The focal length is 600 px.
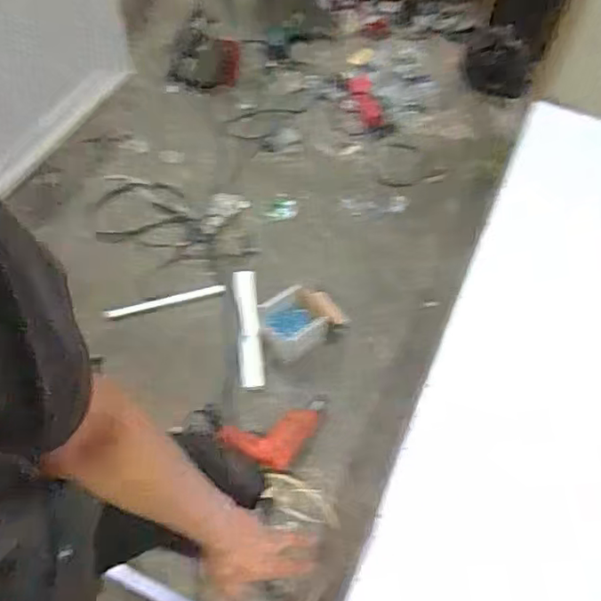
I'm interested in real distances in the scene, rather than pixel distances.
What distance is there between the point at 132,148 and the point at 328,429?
114.3 centimetres

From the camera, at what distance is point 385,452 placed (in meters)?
1.416

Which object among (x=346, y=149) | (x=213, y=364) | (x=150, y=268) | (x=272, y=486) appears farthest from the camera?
(x=346, y=149)

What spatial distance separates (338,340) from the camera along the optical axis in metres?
1.598

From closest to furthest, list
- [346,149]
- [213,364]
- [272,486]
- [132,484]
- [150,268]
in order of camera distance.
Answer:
[132,484] → [272,486] → [213,364] → [150,268] → [346,149]

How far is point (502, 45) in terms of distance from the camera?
2.195 metres

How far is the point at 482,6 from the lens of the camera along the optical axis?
7.798ft

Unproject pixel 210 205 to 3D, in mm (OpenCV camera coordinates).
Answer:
(-268, -281, 1791)

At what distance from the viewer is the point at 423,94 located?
2104 mm

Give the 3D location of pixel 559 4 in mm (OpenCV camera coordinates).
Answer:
(942, -1074, 2191)

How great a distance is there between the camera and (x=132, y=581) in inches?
36.09

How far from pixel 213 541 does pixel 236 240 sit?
1.234 metres

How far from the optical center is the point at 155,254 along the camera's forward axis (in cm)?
171.9

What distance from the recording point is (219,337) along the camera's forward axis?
156.0cm

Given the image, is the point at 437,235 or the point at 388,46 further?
the point at 388,46

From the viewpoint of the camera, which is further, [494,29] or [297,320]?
[494,29]

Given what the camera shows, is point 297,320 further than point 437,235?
No

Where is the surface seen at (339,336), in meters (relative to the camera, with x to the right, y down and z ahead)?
(0.103, 0.096, 1.605)

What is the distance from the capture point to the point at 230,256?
1.705 metres

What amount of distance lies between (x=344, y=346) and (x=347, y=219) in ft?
1.486

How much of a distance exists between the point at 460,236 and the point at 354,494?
0.829m

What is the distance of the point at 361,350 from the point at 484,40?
136.5 cm

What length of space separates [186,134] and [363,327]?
919 mm
